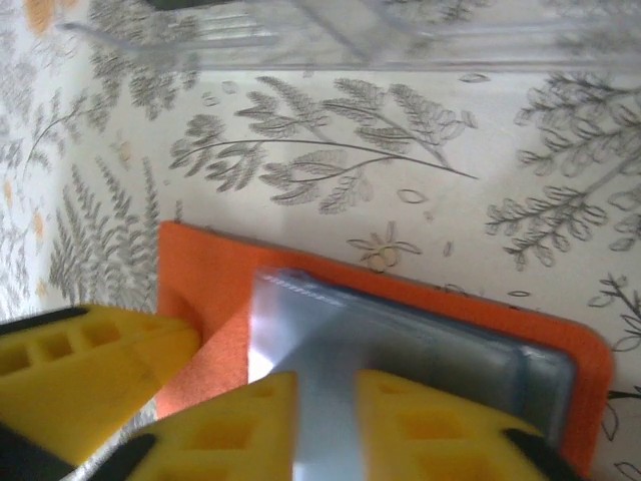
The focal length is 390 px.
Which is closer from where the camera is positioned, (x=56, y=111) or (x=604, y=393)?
(x=604, y=393)

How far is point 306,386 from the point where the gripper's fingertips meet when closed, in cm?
1.2

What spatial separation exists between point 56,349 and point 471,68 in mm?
139

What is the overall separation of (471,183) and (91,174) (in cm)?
18.2

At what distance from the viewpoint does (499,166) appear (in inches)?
3.07

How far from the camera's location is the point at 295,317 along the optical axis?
0.337 ft

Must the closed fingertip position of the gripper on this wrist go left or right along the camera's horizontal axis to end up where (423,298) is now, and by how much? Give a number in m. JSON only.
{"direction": "right", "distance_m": 0.021}

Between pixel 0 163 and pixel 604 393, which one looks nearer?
pixel 604 393

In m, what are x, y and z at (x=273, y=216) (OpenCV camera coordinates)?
(-0.015, -0.007, 0.118)

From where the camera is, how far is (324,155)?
10.4cm

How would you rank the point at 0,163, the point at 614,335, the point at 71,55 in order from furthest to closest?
the point at 0,163 → the point at 71,55 → the point at 614,335

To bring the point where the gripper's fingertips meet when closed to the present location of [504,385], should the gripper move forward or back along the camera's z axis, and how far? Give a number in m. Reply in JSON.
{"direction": "back", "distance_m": 0.021}

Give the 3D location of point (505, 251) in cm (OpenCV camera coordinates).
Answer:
(3.7, 0.2, 7.9)

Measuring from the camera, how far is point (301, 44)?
10.4 centimetres

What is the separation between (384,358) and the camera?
8.8cm

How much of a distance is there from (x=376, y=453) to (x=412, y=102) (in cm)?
7.1

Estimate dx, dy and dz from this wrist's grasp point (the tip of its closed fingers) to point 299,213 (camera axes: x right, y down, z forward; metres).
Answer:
(-0.008, -0.043, 0.018)

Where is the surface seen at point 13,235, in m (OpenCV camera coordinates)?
(-0.225, -0.003, 0.280)

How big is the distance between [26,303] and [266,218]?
0.26m

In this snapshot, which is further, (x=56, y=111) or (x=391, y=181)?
(x=56, y=111)

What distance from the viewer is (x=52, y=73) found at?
20.4 centimetres

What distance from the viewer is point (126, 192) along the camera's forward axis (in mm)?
171

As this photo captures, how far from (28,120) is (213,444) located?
0.25 m

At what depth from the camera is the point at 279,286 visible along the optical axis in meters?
0.10

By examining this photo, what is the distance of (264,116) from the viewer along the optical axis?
0.12m

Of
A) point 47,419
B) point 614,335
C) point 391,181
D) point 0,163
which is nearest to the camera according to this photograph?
point 614,335

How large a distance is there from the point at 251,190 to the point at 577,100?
0.285 feet
